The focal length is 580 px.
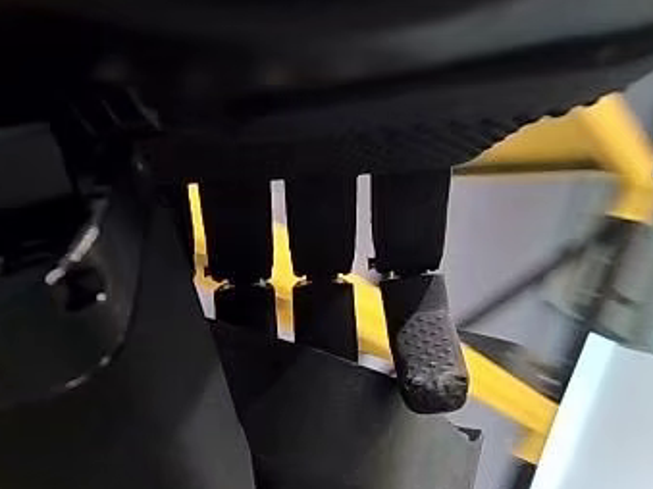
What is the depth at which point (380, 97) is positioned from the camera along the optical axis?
0.06 metres

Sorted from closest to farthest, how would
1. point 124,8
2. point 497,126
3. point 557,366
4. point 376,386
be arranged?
point 124,8 → point 497,126 → point 376,386 → point 557,366

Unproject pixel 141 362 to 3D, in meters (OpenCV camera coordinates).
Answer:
(-0.019, 0.012, 0.057)

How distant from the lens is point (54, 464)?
5.6 cm

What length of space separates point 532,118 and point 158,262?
4.8 cm

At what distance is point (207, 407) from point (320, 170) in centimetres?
5.0

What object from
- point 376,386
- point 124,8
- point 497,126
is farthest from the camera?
point 376,386

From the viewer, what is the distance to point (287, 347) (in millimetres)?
103

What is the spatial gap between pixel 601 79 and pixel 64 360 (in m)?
0.06

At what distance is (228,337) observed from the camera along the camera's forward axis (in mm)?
94

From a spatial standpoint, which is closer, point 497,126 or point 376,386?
point 497,126

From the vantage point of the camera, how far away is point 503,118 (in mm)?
72

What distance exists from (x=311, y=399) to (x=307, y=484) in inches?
0.60

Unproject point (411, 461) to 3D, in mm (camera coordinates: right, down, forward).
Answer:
(20, 51, 133)

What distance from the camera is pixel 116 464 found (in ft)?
0.19

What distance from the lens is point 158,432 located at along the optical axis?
0.06m

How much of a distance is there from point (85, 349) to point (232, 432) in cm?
2.7

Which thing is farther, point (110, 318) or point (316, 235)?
point (316, 235)

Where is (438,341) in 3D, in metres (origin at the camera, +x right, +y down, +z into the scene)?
(0.026, 0.023, 0.135)

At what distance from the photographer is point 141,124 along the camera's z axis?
0.191ft

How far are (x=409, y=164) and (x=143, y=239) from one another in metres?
0.06

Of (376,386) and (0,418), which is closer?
(0,418)

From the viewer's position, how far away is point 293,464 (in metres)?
0.10
